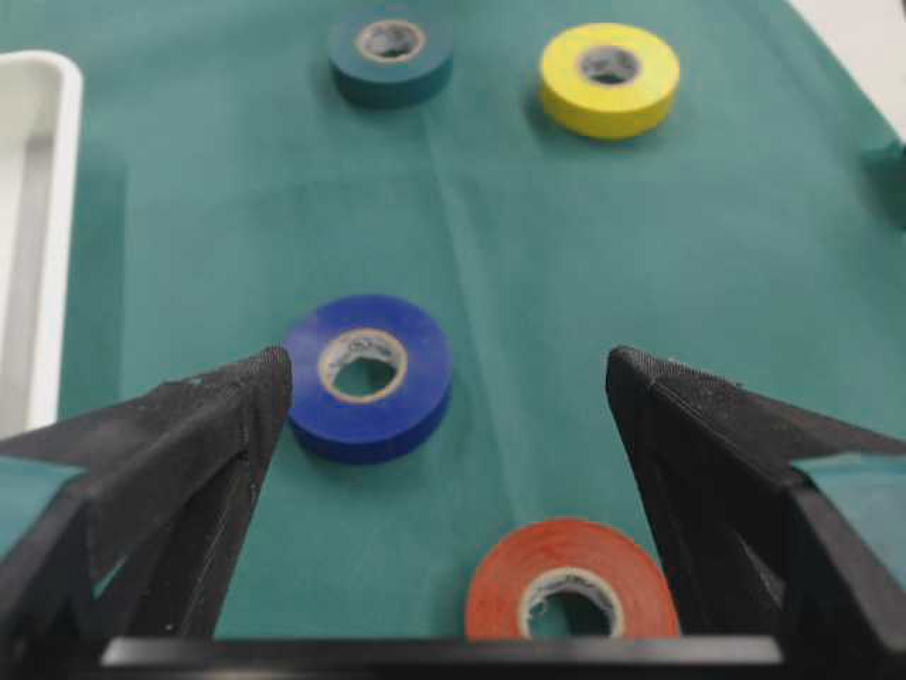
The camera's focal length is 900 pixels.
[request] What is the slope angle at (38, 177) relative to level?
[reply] Approx. 1 deg
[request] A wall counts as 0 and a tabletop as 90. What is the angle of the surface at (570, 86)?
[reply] Approx. 87 deg
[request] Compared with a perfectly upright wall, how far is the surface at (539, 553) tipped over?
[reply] Approx. 87 deg
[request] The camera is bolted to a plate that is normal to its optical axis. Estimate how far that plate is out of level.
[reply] Approx. 35 deg
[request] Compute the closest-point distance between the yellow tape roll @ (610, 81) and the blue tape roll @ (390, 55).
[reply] Approx. 5.0 centimetres
